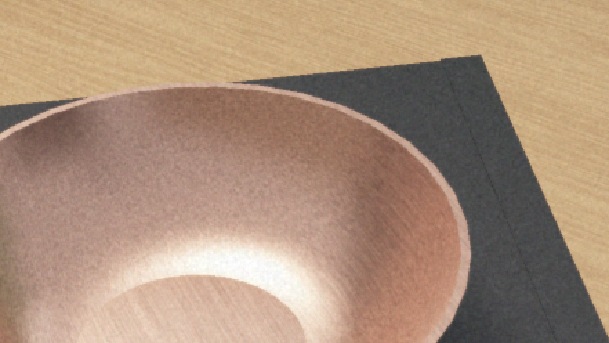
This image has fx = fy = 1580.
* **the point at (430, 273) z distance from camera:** 521 mm
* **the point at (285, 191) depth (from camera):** 578 mm
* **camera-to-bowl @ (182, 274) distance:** 571 mm
